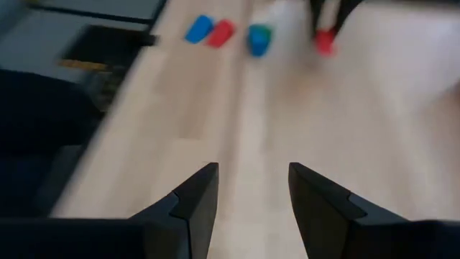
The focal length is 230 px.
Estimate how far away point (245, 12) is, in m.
0.510
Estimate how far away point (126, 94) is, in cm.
35.8
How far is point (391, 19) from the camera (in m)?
0.525
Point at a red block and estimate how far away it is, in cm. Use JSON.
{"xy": [223, 32], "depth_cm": 43.6}
